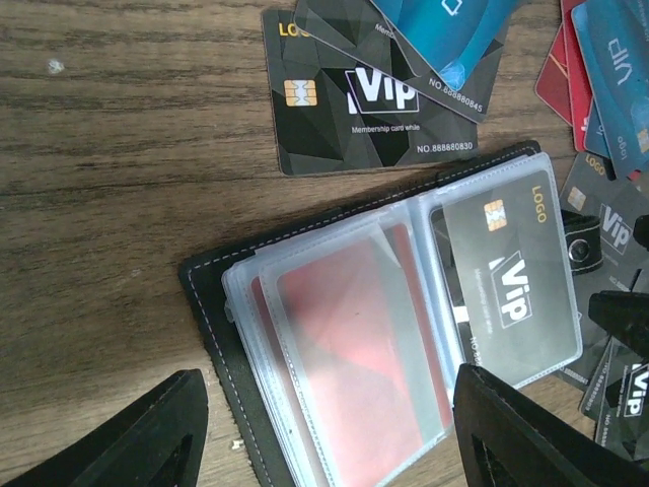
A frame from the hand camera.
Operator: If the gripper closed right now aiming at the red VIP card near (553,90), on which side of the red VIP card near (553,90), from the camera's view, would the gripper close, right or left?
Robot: Left.
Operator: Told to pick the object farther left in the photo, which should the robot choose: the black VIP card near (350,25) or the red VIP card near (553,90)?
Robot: The black VIP card.
